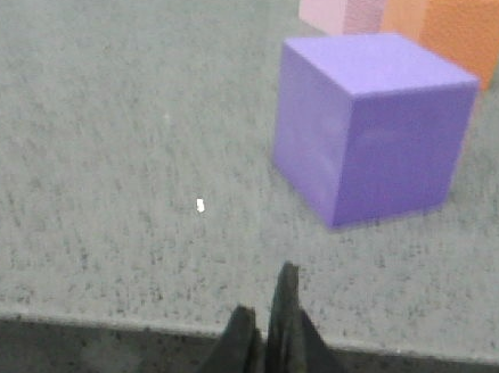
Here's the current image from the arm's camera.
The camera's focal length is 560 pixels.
Looking at the purple cube, how wide is it (mm)? No need to be exact.

roughly 81mm

How far away does the purple cube sit from the point where this was shot (mm)? No need to be exact.

Maybe 209mm.

